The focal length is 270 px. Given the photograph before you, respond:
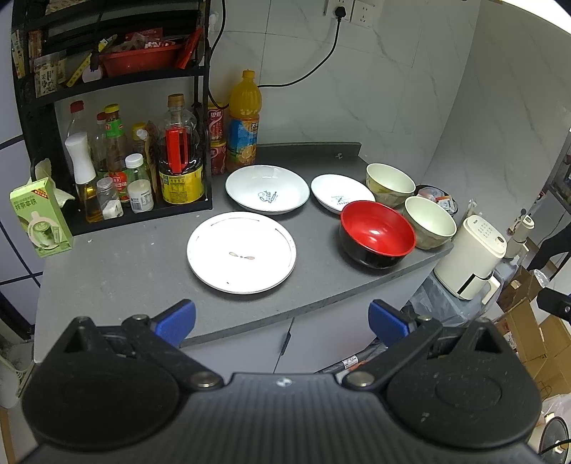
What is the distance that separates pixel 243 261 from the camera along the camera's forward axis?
47.9 cm

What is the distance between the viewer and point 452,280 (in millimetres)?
794

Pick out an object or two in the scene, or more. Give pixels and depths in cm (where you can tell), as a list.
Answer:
- deep white plate [267, 188]: 66.0 cm
- small white plate [342, 198]
- green carton [40, 218]
- orange juice bottle [243, 121]: 59.0 cm
- flat white plate [241, 252]: 49.4 cm
- red-and-black bowl [377, 233]: 56.2 cm

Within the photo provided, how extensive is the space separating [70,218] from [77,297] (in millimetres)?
221

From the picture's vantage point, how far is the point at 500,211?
34.55 inches

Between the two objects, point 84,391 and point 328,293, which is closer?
point 84,391

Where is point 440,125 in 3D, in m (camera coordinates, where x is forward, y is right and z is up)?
(1.018, 0.737, 0.538)

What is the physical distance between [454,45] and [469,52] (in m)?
0.146

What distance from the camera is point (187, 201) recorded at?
541mm

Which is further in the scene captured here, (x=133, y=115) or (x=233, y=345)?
(x=133, y=115)

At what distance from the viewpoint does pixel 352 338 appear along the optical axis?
77.5 cm

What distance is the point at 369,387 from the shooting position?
57mm

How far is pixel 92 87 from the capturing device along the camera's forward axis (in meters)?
0.318

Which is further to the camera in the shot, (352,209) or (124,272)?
(352,209)

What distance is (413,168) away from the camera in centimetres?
115.8

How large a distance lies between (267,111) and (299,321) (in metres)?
0.557

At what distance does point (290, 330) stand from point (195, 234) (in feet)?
0.871

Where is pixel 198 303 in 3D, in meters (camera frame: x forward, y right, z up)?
(0.407, -0.141, -0.104)
